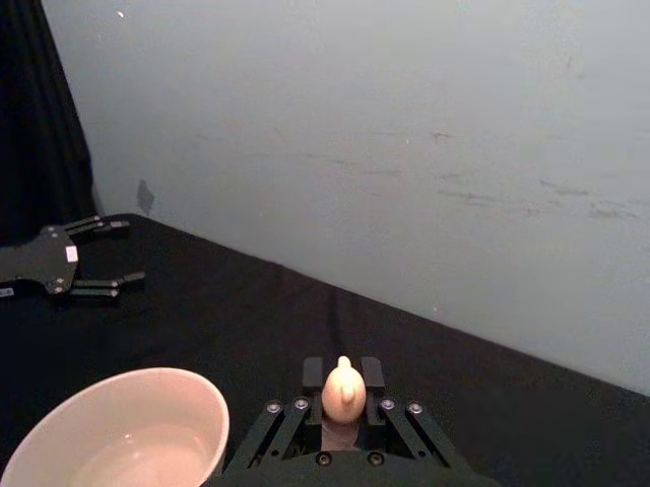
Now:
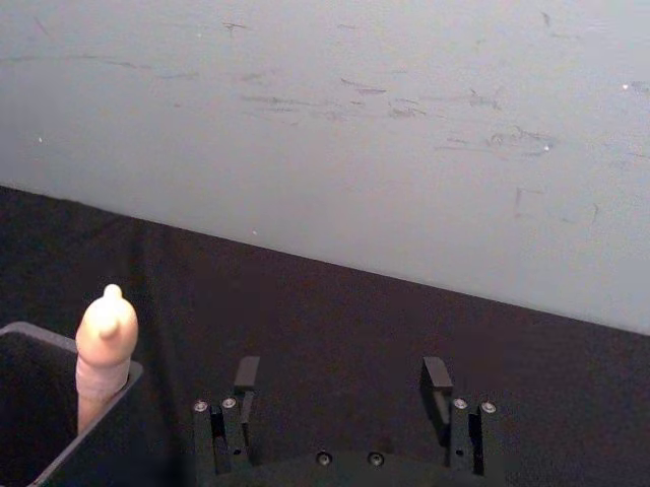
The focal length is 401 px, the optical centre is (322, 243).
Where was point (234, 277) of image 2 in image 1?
[419, 351]
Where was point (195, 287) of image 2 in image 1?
[385, 356]
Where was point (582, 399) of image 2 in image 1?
out of view
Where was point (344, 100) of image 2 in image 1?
[542, 199]
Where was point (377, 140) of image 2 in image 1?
[574, 237]
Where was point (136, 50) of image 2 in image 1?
[350, 151]
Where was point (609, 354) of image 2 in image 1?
out of view
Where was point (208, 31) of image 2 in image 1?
[415, 139]
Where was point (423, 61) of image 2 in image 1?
[634, 168]
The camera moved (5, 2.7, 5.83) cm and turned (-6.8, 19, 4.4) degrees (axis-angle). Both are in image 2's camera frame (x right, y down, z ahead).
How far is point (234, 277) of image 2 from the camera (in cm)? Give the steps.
In image 1: (419, 351)
Lens distortion: small
With the camera's turn undone = (419, 351) rotated by (6.8, -19, -4.4) degrees = (289, 297)
Shift in x = 289 − 234 = 55 px
Pixels from centre = 289 − 322 = -33 px
Depth = (focal length × move right − pixels from centre × move ahead) / shift = (401 × 5 − (-33) × 5.83) / 55 = (2005 − (-192.39)) / 55 = 2197.39 / 55 = 40.0 cm
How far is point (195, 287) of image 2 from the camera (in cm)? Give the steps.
In image 1: (385, 356)
Lens distortion: small
With the camera's turn undone = (385, 356) rotated by (6.8, -19, -4.4) degrees = (257, 306)
Shift in x = 257 − 195 = 62 px
Pixels from centre = 257 − 322 = -65 px
Depth = (focal length × move right − pixels from centre × move ahead) / shift = (401 × 5 − (-65) × 5.83) / 62 = (2005 − (-378.95)) / 62 = 2383.95 / 62 = 38.5 cm
